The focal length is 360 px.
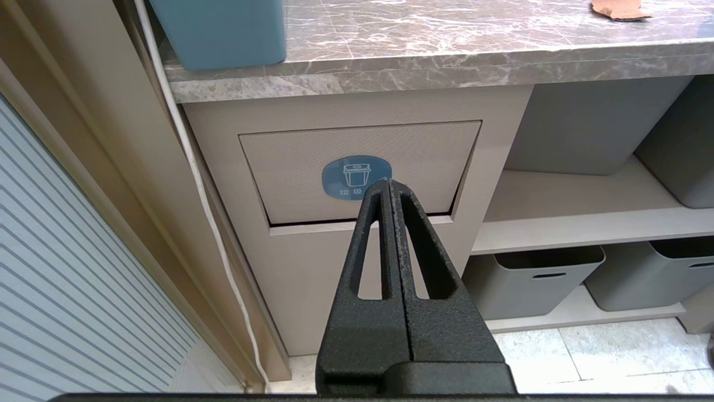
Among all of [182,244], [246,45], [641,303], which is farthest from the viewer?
[641,303]

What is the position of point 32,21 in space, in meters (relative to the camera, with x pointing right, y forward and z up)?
(-0.245, 0.274, 0.137)

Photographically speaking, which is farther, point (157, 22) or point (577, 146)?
point (577, 146)

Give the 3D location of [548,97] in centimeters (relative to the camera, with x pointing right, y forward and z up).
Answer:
(35.9, 68.4, 20.1)

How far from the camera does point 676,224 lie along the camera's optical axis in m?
0.740

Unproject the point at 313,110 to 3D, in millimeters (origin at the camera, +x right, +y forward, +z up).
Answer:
(-50, 419, 107)

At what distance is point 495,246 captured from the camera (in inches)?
28.12

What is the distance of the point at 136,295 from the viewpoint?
1.478ft

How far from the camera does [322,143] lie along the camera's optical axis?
460 mm

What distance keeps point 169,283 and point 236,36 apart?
0.362 m

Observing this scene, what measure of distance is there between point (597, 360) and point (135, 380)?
1.096m

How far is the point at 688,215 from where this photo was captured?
0.754m

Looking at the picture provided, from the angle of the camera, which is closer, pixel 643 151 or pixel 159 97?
pixel 159 97

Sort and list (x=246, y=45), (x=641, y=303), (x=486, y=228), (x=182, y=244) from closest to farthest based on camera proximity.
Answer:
(x=246, y=45)
(x=182, y=244)
(x=486, y=228)
(x=641, y=303)

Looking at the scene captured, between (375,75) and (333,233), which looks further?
(333,233)

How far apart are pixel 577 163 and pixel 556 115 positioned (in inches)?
6.23

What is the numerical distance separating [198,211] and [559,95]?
2.146 feet

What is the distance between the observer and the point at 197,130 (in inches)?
16.71

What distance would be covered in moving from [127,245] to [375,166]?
324mm

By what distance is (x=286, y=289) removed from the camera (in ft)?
2.389

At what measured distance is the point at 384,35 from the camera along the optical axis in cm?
37.2

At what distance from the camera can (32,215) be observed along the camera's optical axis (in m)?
0.304

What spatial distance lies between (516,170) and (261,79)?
2.219ft
